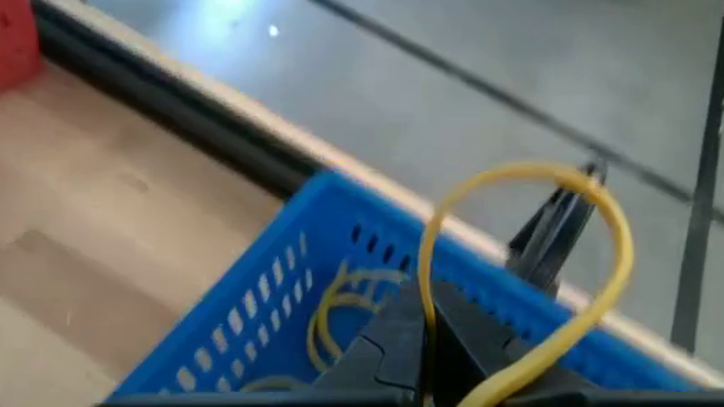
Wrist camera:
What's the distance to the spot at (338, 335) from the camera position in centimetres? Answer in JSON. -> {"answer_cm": 18.0}
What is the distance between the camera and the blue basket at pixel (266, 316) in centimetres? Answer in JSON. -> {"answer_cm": 16.0}
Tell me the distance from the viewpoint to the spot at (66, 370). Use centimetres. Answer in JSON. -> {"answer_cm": 16.3}
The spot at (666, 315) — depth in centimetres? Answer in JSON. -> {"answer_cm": 122.1}
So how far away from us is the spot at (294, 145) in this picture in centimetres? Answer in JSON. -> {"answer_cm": 21.6}
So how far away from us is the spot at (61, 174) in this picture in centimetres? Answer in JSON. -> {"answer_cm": 20.8}
